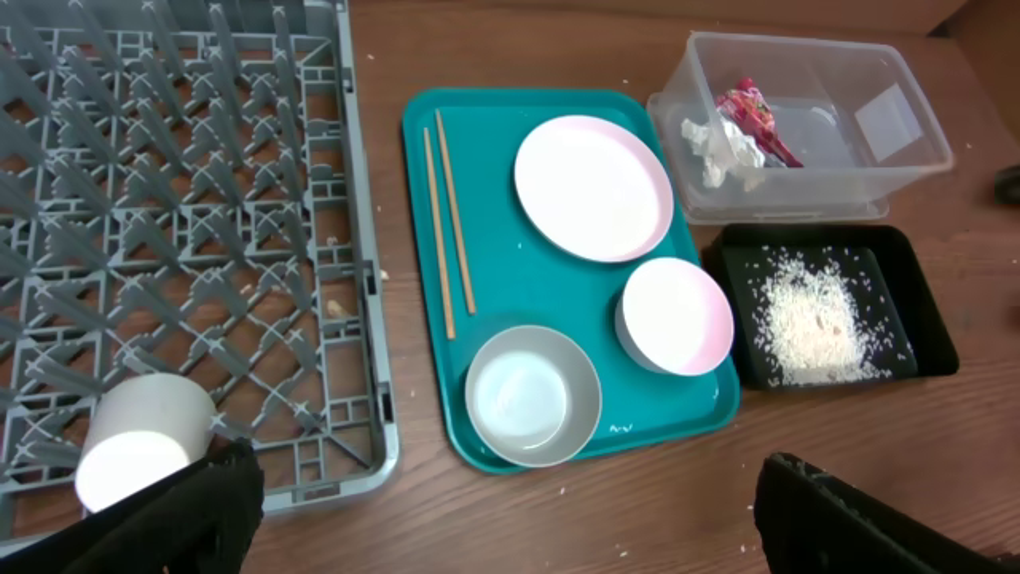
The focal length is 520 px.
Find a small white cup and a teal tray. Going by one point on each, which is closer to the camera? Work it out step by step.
Small white cup: at (150, 436), depth ≈ 30.6 cm
Teal tray: at (539, 287), depth ≈ 53.1 cm
Compare the depths: 30.6 < 53.1
Answer: small white cup
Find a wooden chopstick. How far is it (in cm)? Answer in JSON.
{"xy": [443, 152], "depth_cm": 55.7}
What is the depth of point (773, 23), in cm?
79.1
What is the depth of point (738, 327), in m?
0.54
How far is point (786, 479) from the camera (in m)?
0.09
